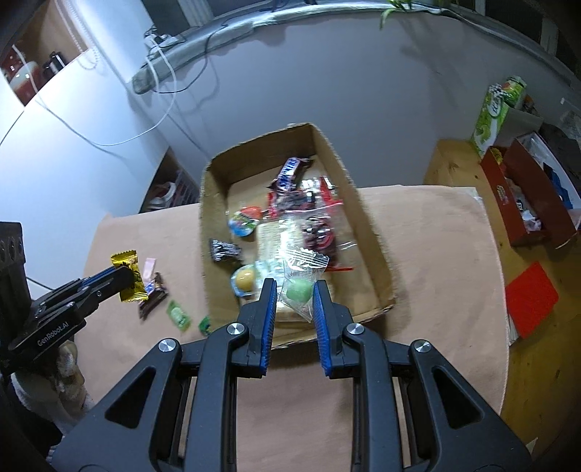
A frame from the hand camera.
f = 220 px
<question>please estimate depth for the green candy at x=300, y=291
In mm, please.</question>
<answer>~121 millimetres</answer>
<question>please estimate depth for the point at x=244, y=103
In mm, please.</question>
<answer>~570 millimetres</answer>
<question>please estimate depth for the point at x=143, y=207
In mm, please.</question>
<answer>~751 millimetres</answer>
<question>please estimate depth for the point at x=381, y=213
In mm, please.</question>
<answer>~267 millimetres</answer>
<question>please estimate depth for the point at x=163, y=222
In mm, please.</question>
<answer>~351 millimetres</answer>
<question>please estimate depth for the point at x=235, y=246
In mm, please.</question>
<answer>~272 millimetres</answer>
